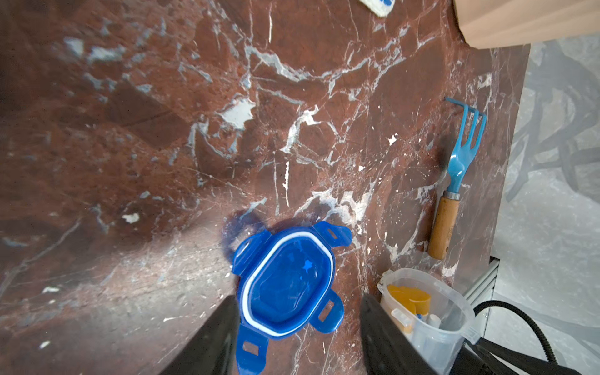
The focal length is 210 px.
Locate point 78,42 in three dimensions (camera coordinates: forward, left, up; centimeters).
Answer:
(8.8, 9.2, 5.7)

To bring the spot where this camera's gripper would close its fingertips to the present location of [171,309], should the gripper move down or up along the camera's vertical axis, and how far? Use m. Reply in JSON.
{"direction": "down", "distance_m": 0.019}

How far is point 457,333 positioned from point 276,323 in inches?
6.24

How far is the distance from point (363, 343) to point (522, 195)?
633 mm

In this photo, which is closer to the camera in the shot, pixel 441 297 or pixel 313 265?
pixel 313 265

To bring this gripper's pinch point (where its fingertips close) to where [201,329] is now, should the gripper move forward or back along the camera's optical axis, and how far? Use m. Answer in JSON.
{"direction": "back", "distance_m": 0.022}

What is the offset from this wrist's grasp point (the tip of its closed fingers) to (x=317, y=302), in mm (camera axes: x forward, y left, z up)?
(87, -17, -43)

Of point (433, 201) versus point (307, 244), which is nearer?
point (307, 244)

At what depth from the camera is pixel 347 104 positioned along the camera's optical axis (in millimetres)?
173

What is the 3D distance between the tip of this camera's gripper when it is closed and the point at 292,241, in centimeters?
6.3

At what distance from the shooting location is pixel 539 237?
474 mm

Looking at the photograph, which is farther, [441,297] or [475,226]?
[475,226]

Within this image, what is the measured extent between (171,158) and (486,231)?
58.3 cm

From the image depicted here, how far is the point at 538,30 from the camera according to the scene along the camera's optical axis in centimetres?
20.2

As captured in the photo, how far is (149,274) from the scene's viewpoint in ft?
0.385

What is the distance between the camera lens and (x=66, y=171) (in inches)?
3.65

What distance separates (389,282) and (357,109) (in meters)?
0.181

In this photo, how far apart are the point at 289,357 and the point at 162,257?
145 mm

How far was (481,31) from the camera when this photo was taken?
227 millimetres

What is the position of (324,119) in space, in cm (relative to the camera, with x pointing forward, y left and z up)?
(16.4, -2.0, 4.9)

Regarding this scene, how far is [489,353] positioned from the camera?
222mm

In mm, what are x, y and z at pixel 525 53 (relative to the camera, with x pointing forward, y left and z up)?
(380, -413, 227)

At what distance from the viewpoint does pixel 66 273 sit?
0.099 m

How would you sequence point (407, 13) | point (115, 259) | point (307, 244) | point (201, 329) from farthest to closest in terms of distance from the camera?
point (407, 13)
point (307, 244)
point (115, 259)
point (201, 329)

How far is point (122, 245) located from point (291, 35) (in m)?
0.151

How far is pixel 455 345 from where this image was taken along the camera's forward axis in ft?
0.622

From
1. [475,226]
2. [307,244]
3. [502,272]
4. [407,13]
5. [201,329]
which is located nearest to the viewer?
[201,329]
